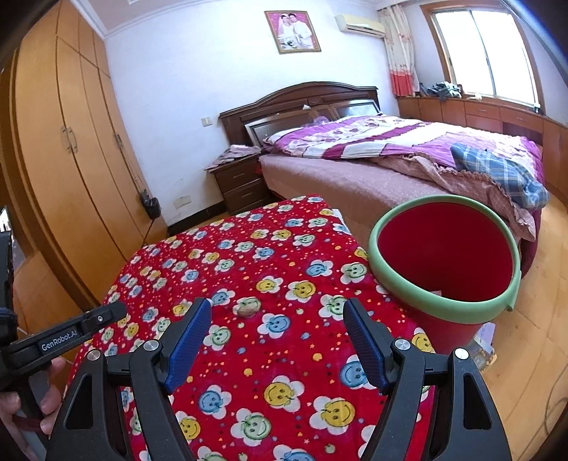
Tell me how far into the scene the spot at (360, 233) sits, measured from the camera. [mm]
Roughly 879 mm from the viewpoint.
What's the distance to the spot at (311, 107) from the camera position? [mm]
It's 2041 mm away.
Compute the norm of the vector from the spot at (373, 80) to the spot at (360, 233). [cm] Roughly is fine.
roughly 274 cm
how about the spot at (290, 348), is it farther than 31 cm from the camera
No
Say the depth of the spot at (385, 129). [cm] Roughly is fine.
Its depth is about 150 cm.
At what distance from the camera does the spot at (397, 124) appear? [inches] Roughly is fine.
Roughly 66 in.
